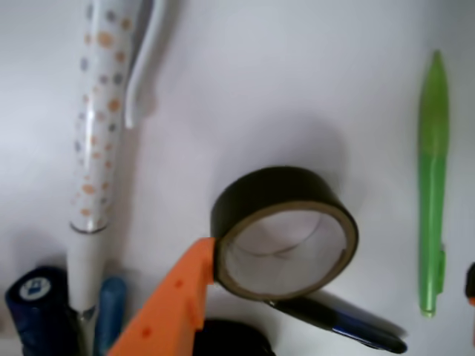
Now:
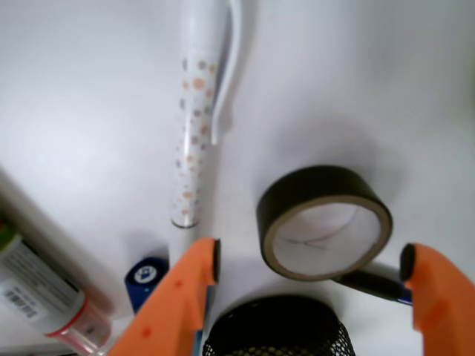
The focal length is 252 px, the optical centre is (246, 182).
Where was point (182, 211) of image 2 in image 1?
[82, 211]
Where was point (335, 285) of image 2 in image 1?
[270, 310]
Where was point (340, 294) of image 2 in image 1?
[275, 320]
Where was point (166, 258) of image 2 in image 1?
[64, 268]
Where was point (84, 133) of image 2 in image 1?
out of view
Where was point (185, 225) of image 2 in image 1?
[89, 229]
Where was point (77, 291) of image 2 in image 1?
out of view
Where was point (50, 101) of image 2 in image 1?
out of view
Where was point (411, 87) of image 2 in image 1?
[362, 98]
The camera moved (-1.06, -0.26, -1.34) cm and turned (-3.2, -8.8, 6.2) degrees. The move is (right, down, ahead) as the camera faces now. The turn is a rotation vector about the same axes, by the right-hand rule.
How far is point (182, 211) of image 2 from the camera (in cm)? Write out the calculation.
Same point in image 1: (82, 211)
Lens distortion: small
With the camera's turn undone = (82, 211) rotated by (3.2, 8.8, -6.2) degrees = (136, 209)
Disparity in x = 136 − 182 = -46 px
Pixels from centre = 136 − 246 = -110 px
Depth = (focal length × move right − pixels from centre × move ahead) ÷ disparity = (252 × (-1.06) − (-110) × (-1.34)) ÷ (-46) = (-267.12 − 147.4) ÷ (-46) = -414.52 ÷ (-46) = 9.0 cm
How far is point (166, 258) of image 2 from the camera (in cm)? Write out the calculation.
Same point in image 1: (64, 268)
Lens distortion: small
With the camera's turn undone = (64, 268) rotated by (3.2, 8.8, -6.2) degrees = (128, 261)
Disparity in x = 128 − 166 = -38 px
Pixels from centre = 128 − 246 = -118 px
Depth = (focal length × move right − pixels from centre × move ahead) ÷ disparity = (252 × (-1.06) − (-118) × (-1.34)) ÷ (-38) = (-267.12 − 158.12) ÷ (-38) = -425.24 ÷ (-38) = 11.2 cm
